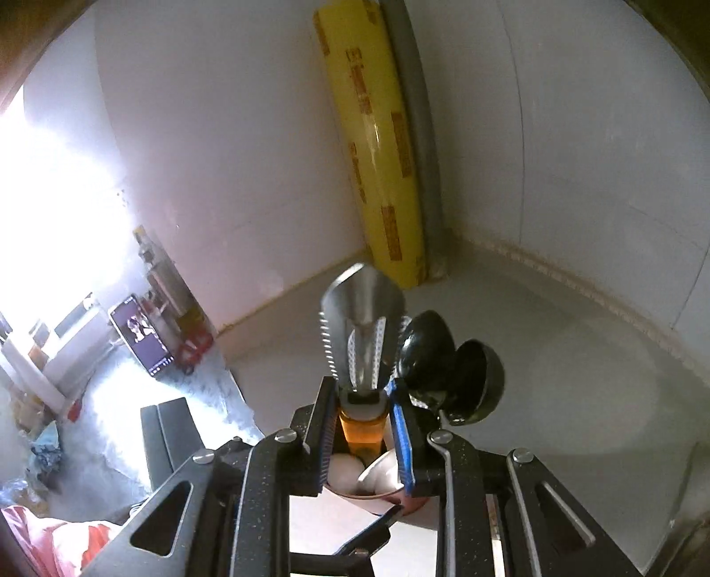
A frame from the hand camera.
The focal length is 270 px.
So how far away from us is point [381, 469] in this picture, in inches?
about 5.9 in
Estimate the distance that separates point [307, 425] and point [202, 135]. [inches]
about 15.2 in
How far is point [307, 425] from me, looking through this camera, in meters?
about 0.087 m
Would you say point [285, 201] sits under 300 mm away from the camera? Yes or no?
no
